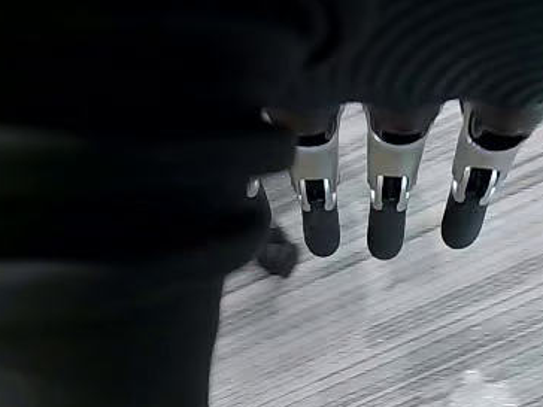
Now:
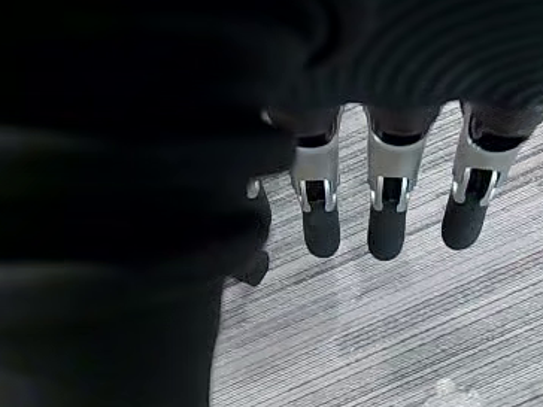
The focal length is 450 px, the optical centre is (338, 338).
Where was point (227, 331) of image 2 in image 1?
[258, 323]
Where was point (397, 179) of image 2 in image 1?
on the gripper
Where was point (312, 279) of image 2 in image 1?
[343, 271]
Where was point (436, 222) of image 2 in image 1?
hidden
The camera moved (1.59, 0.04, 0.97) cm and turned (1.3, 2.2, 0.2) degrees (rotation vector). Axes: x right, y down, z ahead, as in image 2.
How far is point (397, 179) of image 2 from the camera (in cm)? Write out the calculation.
Same point in image 1: it moves with the camera, so can't triangulate
Depth: about 15.9 cm
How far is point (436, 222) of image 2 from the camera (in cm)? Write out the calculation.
Same point in image 1: hidden, so can't triangulate
Depth: about 67.2 cm
